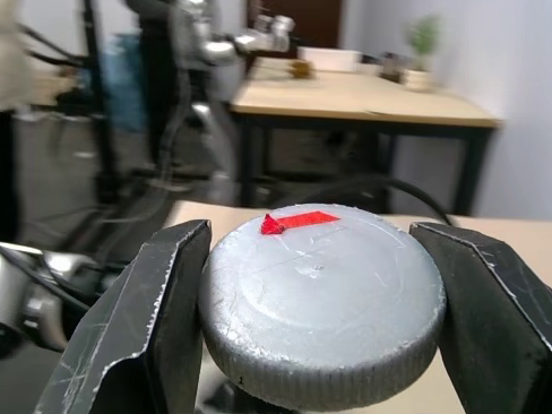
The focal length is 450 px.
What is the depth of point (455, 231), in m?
0.089
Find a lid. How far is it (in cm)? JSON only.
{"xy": [320, 303], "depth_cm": 8.1}
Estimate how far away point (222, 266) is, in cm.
9.0
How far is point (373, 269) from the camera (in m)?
0.088
